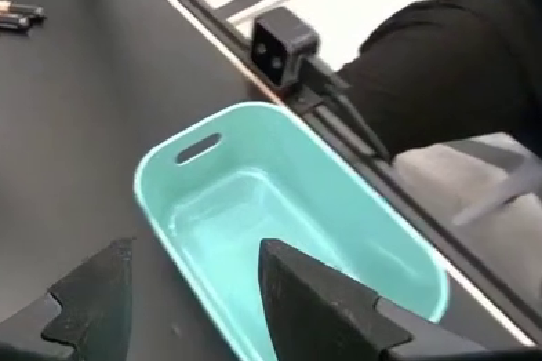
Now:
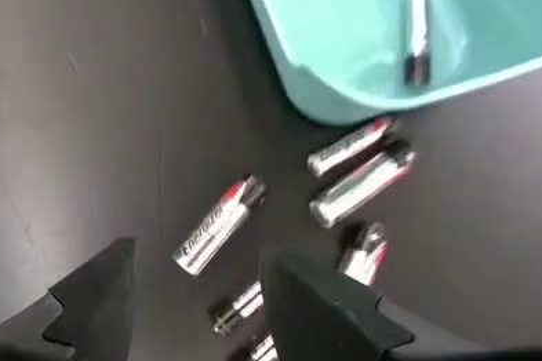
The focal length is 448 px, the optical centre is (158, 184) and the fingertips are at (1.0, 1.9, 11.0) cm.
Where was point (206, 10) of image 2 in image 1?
[178, 319]
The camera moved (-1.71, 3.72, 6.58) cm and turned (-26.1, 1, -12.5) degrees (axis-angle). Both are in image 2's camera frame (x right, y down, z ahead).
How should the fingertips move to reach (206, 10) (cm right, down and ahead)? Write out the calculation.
Same point in image 1: (178, 319)
Lens distortion: small
Without the rotation = (178, 319) rotated by (26.1, -1, 12.5) degrees = (163, 112)
Shift in y = 112 - 10 = 102 px
Pixels from centre = 112 - 184 = -72 px
Depth = (focal length × move down - pixels from centre × move ahead) / shift = (448 × 3.72 - (-72) × 6.58) / 102 = (1666.56 - (-473.76)) / 102 = 2140.32 / 102 = 21.0 cm
Right of the camera = (x - centre x) × depth / focal length = (206 - 158) × 21.0 / 448 = 2.2 cm
Down from the camera = (y - centre y) × depth / focal length = (10 - 184) × 21.0 / 448 = -8.2 cm
From the fingertips = (right, down, depth) - fingertips = (2.2, -8.2, 21.0) - (1.0, 1.9, 11.0) = (1.2, -10.1, 10.0) cm
Between the fingers? no
